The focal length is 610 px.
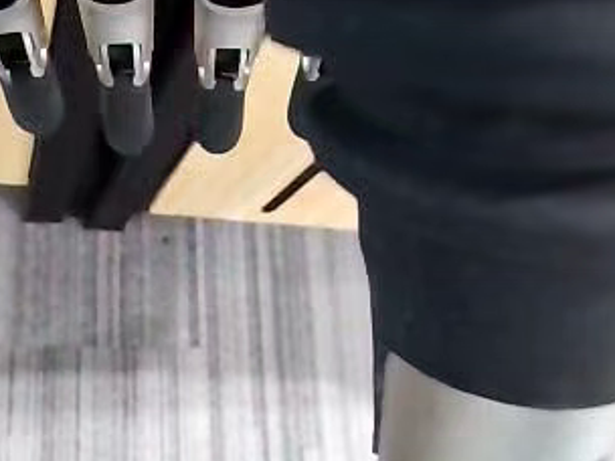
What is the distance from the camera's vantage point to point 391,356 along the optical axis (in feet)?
0.294

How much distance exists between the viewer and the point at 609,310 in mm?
72

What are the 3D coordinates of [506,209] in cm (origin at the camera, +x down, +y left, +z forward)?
(-0.2, -1.9, 6.6)

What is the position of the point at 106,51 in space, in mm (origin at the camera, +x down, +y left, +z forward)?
(-47, 52, 158)

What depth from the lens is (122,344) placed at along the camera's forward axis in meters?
0.608

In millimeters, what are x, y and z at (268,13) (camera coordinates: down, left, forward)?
(-26, 5, 77)

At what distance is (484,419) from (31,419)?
1.858 ft

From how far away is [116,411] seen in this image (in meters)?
0.581

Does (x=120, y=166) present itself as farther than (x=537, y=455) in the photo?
Yes

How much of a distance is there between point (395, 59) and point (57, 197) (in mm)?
558

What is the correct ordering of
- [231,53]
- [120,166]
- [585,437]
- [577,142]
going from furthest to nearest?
1. [120,166]
2. [231,53]
3. [585,437]
4. [577,142]

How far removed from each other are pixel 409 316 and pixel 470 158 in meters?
0.024

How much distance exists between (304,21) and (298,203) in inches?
23.11

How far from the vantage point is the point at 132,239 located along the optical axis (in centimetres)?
65.5

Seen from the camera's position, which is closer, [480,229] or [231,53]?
[480,229]

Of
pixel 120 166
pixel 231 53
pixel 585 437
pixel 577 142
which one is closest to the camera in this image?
pixel 577 142

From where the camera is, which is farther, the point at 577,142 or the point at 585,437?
the point at 585,437

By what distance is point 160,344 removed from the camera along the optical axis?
2.052ft

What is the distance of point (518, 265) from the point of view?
2.75 inches

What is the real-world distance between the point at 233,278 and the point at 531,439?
24.32 inches

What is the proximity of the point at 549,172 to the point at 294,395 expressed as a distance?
633mm

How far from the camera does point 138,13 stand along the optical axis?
148 millimetres

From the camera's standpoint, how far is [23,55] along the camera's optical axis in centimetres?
14.2
